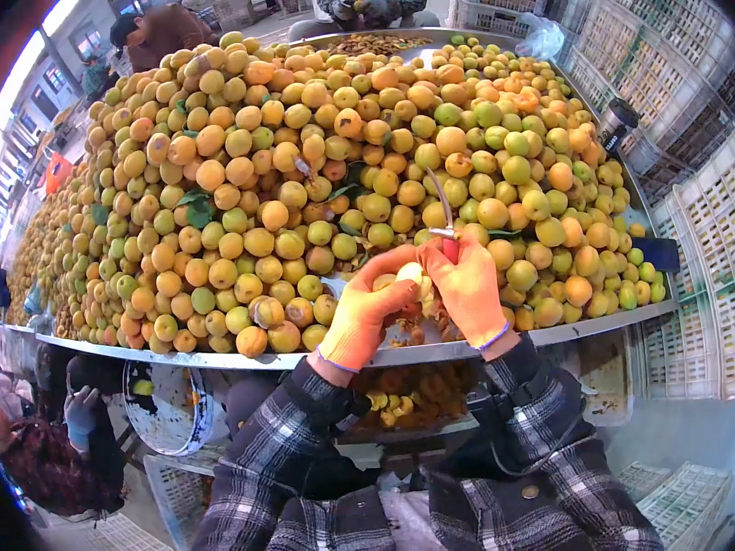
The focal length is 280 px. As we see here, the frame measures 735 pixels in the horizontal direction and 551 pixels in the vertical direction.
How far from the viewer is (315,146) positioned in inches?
16.16

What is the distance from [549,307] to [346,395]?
33.5 centimetres

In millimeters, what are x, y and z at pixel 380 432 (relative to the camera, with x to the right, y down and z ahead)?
(22, 338, 539)

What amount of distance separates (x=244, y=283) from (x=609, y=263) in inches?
24.80

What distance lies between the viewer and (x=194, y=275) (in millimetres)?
385

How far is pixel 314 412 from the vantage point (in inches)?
11.88

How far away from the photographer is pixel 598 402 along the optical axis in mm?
608

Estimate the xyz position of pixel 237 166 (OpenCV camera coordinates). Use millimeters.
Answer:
(-199, -164, 373)

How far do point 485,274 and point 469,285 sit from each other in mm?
22

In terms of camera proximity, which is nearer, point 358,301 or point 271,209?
point 358,301

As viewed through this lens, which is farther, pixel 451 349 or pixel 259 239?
pixel 259 239

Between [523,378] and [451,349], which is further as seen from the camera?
[451,349]

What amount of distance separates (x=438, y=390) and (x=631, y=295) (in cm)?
45.4

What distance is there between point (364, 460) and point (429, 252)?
0.68 metres

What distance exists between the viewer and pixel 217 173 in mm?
373

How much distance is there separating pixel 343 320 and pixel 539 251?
318 millimetres

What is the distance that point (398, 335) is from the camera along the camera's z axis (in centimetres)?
44.9

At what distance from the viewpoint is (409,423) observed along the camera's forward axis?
53.7 cm

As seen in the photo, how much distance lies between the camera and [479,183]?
406mm

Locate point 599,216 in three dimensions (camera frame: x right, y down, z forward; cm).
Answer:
(45.7, -12.3, 41.2)

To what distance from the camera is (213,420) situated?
20.57 inches
